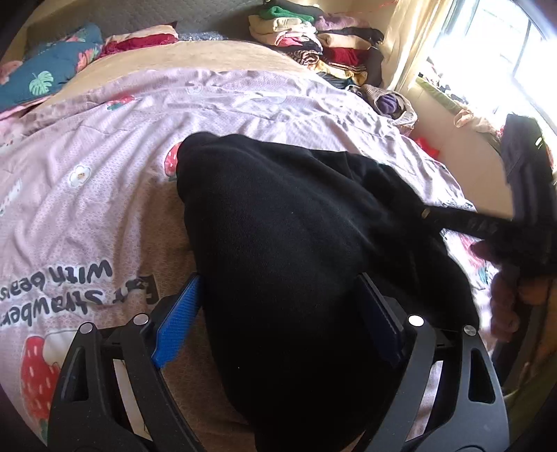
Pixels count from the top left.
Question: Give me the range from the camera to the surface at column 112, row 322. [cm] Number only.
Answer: 10.4

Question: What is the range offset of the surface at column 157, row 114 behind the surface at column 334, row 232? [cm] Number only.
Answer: 13.7

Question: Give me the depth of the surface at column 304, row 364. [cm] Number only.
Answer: 8.4

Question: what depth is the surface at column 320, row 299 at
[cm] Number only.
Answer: 10.0

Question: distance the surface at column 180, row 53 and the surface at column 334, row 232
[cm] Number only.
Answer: 103.8

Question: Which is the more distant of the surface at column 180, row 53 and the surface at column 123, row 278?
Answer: surface at column 180, row 53

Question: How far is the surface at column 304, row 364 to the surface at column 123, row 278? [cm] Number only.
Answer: 13.6

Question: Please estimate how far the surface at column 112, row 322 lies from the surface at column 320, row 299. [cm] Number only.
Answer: 14.0

